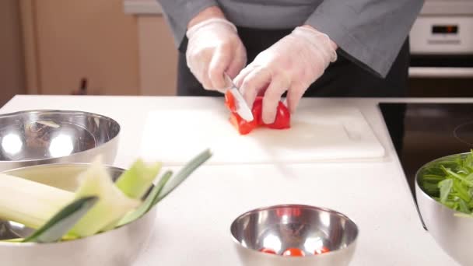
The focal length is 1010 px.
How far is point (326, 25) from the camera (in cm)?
163.3
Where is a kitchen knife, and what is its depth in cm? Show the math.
Position in the image: (240, 101)
Endpoints: (225, 73), (250, 121)
Apparent size = √((250 - 225)² + (121 - 73)²) = 54 px
Real size ≈ 8.2 cm
Depth = focal length × real size / apparent size = 1010 × 8.2 / 54 = 153.4 cm
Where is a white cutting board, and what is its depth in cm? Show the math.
Position in the image: (258, 144)
Endpoints: (141, 139), (377, 139)
Apparent size = 377 - 141 = 236 px
Real size ≈ 35.4 cm
Depth = focal length × real size / apparent size = 1010 × 35.4 / 236 = 151.5 cm
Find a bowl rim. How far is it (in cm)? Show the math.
Position in the image: (301, 206)
Endpoints: (229, 229), (359, 232)
Apparent size = √((359 - 229)² + (232 - 229)²) = 130 px
Real size ≈ 13.7 cm
Depth = focal length × real size / apparent size = 1010 × 13.7 / 130 = 106.4 cm
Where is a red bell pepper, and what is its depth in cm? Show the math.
Position in the image: (257, 116)
Endpoints: (227, 107), (289, 120)
Apparent size = √((289 - 227)² + (120 - 107)²) = 63 px
Real size ≈ 9.8 cm
Depth = focal length × real size / apparent size = 1010 × 9.8 / 63 = 157.1 cm
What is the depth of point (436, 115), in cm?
165.5
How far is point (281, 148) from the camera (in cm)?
148.0
